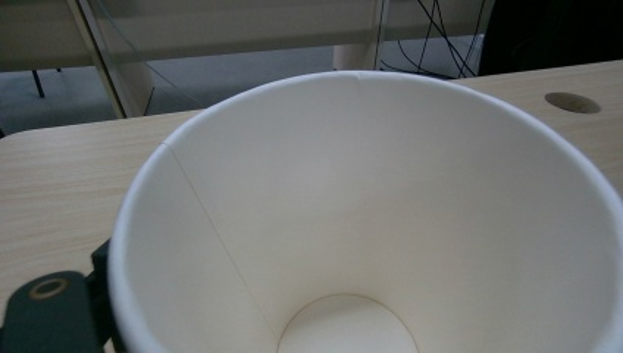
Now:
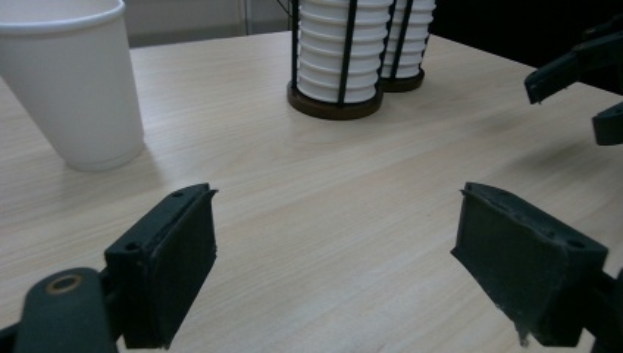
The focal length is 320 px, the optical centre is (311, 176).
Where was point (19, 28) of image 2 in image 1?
out of view
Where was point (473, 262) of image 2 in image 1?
on the gripper
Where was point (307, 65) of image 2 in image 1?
out of view
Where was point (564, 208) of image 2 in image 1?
out of view
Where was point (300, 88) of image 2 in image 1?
out of view
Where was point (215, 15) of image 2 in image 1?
[347, 20]
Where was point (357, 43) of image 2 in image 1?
out of view
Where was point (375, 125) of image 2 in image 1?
out of view
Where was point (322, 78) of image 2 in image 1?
out of view
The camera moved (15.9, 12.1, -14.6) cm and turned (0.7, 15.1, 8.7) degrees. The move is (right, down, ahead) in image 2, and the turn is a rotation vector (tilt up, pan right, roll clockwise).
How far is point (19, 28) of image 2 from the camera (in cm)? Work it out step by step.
In image 1: out of view, so can't triangulate
Estimated depth ~ 17.0 cm
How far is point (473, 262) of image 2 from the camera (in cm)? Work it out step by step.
In image 1: it moves with the camera, so can't triangulate
Estimated depth ~ 9.2 cm
